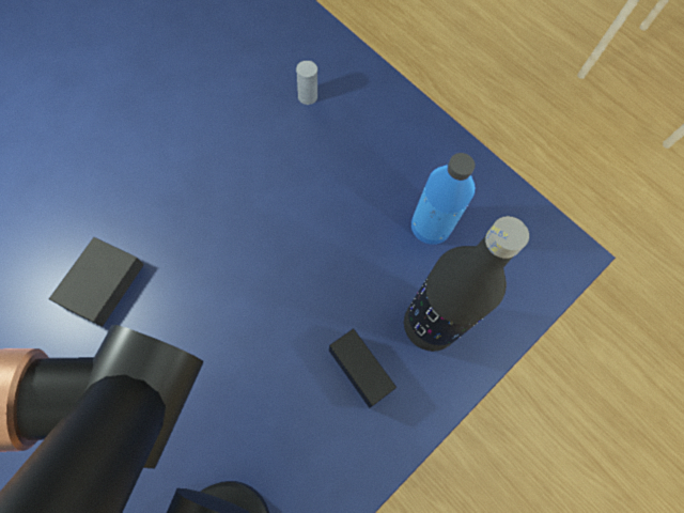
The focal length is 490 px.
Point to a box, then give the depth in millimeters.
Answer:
(97, 281), 644 millimeters

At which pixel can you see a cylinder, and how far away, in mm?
[307, 82], 756 mm

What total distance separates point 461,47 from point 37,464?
1.878m

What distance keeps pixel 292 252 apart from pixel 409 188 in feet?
0.682

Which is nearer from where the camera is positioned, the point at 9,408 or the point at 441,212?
the point at 9,408

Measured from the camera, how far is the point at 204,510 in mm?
403

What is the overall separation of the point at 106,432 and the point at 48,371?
0.344ft

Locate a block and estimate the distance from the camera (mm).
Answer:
[361,368], 609 mm

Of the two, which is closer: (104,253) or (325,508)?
(325,508)

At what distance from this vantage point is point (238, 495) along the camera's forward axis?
21.79 inches

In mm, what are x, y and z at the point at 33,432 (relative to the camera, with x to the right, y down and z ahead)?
(-219, 125, 347)

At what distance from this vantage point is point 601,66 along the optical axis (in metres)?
1.796

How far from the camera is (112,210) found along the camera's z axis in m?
0.717

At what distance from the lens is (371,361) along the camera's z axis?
0.613m

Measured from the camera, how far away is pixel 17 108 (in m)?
0.775

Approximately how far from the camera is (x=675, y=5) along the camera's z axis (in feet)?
6.340

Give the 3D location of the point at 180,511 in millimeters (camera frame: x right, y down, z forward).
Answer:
(-135, 213, 408)

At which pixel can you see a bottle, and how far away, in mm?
[444, 200], 606 mm

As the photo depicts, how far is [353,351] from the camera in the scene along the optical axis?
61.6 cm

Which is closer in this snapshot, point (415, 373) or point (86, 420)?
point (86, 420)

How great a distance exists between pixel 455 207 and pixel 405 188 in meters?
0.153
